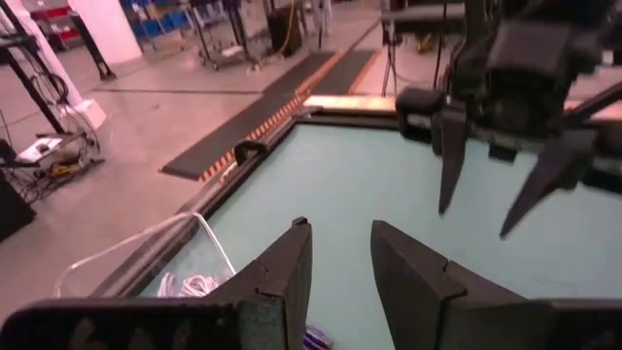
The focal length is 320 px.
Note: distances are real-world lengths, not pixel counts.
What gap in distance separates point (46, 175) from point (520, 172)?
344.4 centimetres

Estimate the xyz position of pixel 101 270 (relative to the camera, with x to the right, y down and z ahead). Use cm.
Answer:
(-26.2, 11.5, 38.5)

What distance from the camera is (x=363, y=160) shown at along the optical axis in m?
0.601

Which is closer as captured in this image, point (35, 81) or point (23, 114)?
point (35, 81)

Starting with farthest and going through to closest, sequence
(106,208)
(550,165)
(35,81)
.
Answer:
(35,81) → (106,208) → (550,165)

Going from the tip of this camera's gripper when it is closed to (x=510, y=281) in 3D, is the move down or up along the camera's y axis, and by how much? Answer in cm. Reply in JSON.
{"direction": "down", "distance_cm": 10.0}

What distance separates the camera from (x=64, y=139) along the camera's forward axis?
2952mm

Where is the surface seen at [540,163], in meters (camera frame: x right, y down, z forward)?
(0.164, -0.010, 0.225)

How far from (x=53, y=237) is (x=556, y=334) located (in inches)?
105.60

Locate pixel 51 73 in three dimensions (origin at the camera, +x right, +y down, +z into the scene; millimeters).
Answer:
(-2464, -983, 2929)

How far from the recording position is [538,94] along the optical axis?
220mm

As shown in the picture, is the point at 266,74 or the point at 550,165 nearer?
the point at 550,165

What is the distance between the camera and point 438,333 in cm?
6.1

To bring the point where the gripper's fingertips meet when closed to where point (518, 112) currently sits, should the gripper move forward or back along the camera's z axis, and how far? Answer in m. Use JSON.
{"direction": "forward", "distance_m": 0.132}

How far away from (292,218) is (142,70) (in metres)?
5.810

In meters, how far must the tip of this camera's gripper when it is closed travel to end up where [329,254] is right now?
0.335

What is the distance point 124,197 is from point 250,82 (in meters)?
2.155

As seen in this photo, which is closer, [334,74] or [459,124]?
[459,124]

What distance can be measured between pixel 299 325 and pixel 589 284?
0.414 m

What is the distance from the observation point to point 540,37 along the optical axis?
0.669 feet

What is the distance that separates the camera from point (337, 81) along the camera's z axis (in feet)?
11.166

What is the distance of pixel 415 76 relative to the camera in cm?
292.7

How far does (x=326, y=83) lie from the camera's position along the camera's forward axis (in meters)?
3.413

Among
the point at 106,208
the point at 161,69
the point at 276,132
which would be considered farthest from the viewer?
the point at 161,69

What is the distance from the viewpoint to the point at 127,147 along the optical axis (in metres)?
2.999

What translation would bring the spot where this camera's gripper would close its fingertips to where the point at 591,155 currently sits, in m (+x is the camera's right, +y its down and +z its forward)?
(0.180, -0.035, 0.103)

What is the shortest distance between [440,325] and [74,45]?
24.865ft
